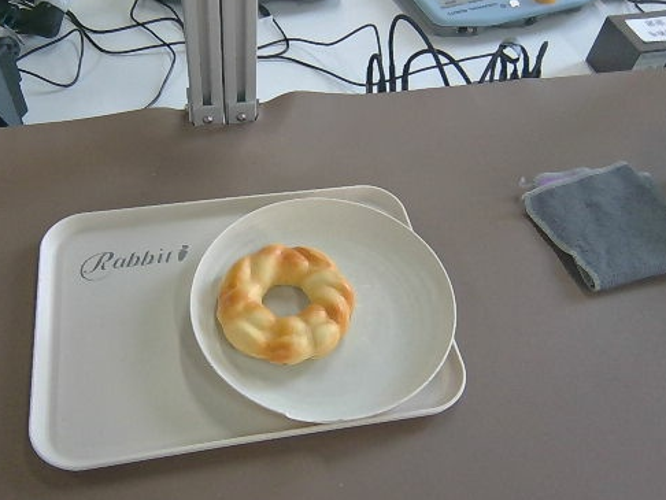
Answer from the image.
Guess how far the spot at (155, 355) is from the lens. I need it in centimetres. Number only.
46.1
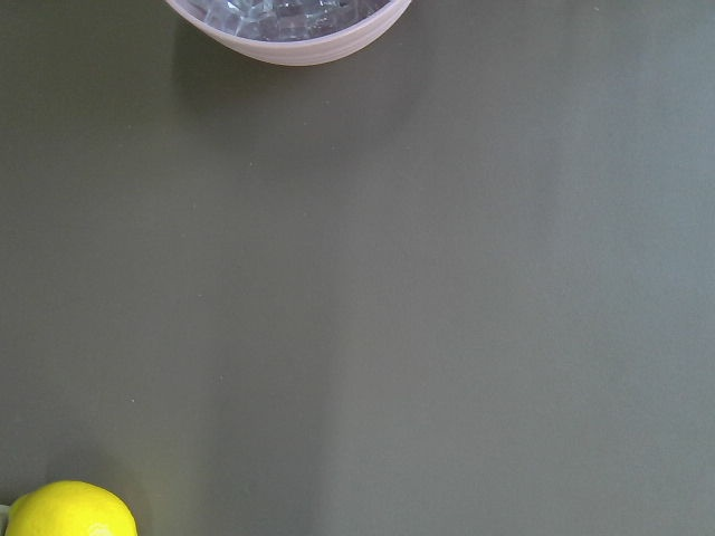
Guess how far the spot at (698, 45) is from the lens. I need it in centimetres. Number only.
37.6
